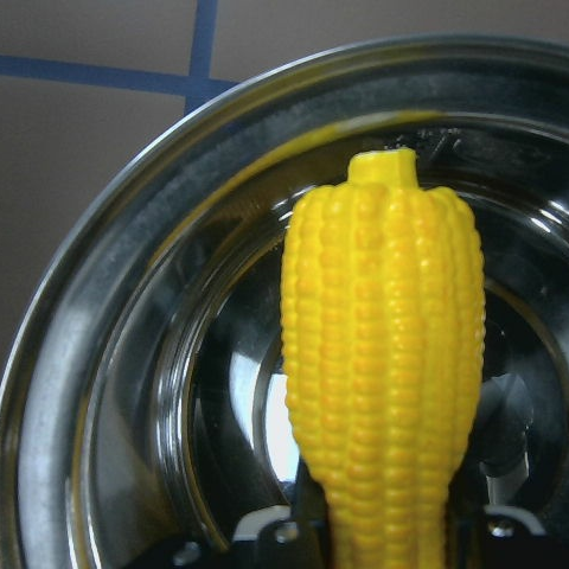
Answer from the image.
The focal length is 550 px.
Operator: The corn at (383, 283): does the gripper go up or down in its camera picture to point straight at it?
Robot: Up.
